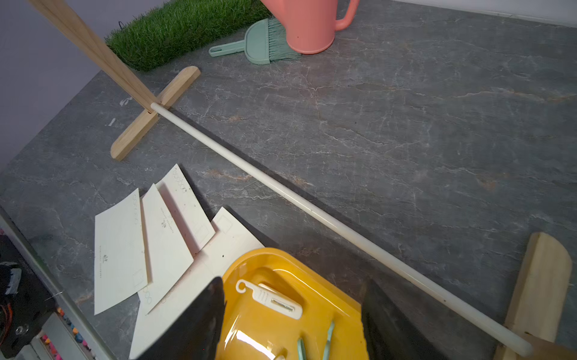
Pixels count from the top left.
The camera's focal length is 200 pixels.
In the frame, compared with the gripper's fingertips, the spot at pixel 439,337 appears lower.
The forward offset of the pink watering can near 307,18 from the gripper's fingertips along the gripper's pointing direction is 34.4 cm.
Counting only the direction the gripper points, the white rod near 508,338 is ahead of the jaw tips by 4.2 cm.
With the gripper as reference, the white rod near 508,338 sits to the right.
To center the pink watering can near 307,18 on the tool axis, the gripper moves 2.5 cm to the right and 15.5 cm up.
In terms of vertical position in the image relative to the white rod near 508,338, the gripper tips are further up.
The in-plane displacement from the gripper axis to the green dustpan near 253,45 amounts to 8.0 cm to the left and 12.5 cm up.
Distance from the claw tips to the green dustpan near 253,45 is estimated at 44.7 cm.
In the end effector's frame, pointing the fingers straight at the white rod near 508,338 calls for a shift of 19.7 cm to the right and 11.9 cm down.
